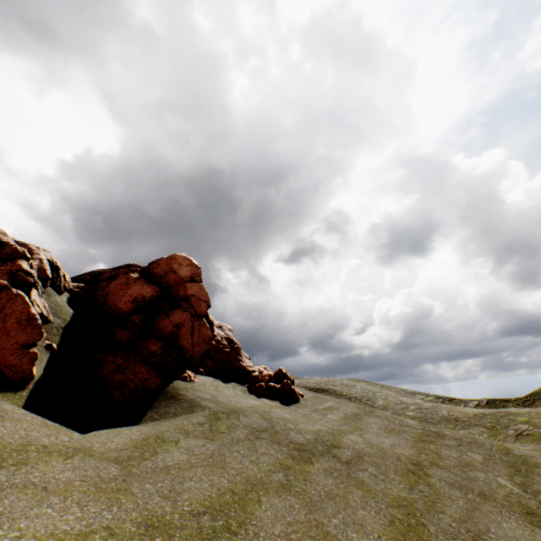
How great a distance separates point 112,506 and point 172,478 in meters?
1.77

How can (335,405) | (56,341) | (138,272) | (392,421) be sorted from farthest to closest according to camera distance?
(138,272), (335,405), (392,421), (56,341)

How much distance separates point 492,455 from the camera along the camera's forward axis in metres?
11.5

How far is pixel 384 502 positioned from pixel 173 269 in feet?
52.7

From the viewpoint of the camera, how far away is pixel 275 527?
5.84 m

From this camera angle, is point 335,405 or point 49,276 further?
point 335,405

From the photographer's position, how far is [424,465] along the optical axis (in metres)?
10.1

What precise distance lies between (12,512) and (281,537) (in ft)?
15.6

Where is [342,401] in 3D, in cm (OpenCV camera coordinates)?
(437, 795, 1636)

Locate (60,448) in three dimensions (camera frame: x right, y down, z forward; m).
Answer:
(-4.99, 4.23, 6.43)

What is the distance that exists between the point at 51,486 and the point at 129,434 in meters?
3.71

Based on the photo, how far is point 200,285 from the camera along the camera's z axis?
728 inches

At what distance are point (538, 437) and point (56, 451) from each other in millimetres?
33095

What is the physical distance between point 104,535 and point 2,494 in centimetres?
181

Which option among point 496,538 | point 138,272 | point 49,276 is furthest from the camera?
point 138,272

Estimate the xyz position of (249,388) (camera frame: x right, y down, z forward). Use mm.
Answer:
(-1256, 7152, 16406)

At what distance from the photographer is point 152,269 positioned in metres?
18.8

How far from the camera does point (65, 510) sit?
178 inches

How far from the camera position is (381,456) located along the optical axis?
10.1 m

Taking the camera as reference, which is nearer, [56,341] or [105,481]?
[105,481]

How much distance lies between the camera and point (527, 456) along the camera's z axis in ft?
38.3

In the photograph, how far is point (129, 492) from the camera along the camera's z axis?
18.4ft

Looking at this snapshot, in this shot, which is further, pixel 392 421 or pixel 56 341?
pixel 392 421
